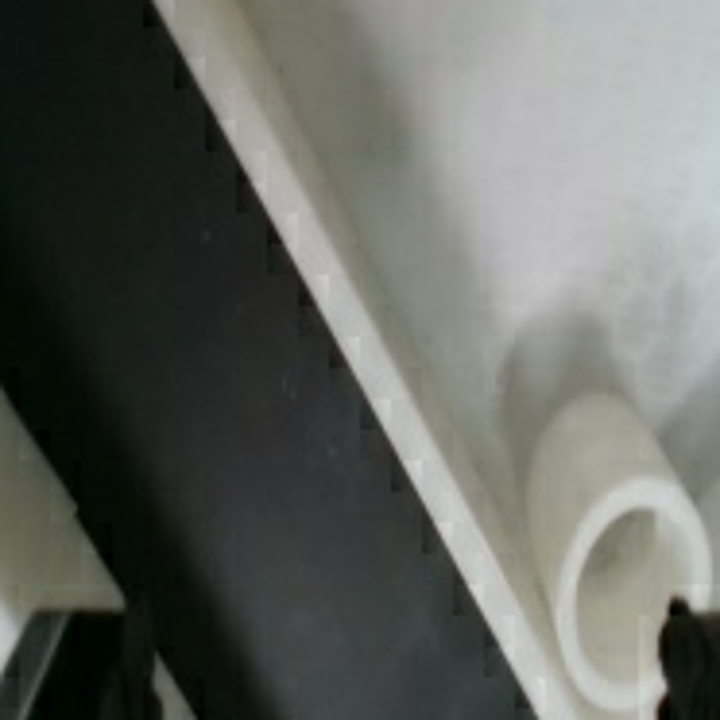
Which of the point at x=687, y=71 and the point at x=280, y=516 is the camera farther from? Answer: The point at x=280, y=516.
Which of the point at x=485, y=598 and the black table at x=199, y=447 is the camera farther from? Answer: The black table at x=199, y=447.
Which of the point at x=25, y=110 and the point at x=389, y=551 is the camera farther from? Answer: The point at x=389, y=551.
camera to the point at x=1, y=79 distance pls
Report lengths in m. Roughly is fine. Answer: 0.13 metres.
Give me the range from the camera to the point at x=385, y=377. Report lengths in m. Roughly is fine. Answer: 0.12 metres.
